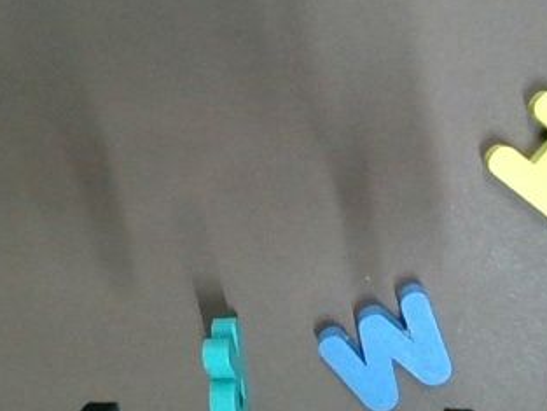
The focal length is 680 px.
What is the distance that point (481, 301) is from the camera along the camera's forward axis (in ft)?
0.695

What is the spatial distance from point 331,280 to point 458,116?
6.5 cm

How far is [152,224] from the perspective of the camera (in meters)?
0.218

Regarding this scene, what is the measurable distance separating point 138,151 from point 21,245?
51 mm

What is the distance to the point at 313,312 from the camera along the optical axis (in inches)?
8.62

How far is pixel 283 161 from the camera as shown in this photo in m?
0.209

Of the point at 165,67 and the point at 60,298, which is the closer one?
the point at 165,67

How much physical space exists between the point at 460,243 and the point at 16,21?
15.1 cm

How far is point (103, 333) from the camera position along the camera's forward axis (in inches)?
9.00

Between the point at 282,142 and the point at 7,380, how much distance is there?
0.125 metres

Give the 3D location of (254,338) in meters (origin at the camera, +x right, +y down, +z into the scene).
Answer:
(-0.006, 0.043, 0.223)

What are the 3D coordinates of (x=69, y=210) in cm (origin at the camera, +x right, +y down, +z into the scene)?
(-6.4, 0.2, 22.0)

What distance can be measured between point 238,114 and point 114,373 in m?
0.097

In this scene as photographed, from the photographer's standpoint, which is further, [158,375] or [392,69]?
[158,375]

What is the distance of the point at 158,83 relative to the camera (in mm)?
208

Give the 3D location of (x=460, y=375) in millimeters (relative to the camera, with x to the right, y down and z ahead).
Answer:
(61, 55, 218)

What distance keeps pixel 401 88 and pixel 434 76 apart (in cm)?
1.0

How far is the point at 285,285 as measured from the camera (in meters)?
0.218

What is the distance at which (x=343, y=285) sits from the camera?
216mm

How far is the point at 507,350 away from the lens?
0.705 feet
